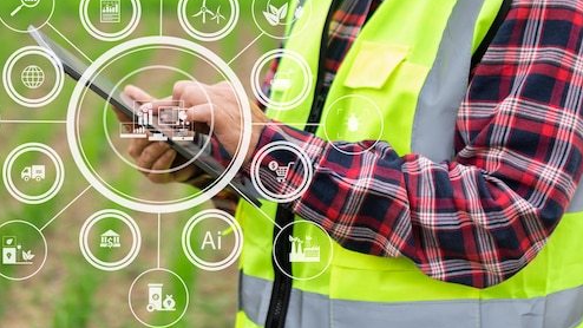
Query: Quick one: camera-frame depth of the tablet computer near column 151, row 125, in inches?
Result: It's about 48.1in away.
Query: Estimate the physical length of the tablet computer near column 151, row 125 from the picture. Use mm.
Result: I'd put the tablet computer near column 151, row 125 at 245mm.
